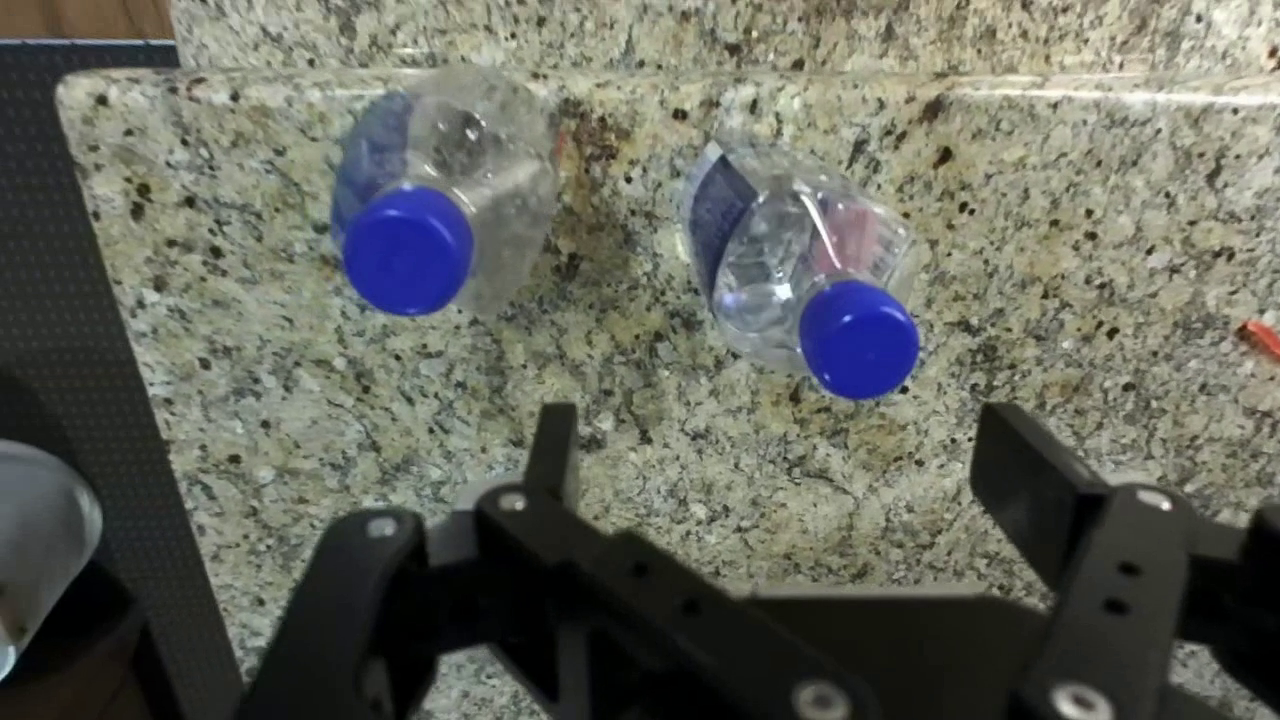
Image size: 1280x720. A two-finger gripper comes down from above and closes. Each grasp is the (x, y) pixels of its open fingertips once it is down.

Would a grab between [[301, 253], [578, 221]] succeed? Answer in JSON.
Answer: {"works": true}

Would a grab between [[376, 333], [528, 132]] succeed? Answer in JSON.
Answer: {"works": true}

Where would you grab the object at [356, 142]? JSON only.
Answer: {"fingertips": [[405, 367], [459, 80]]}

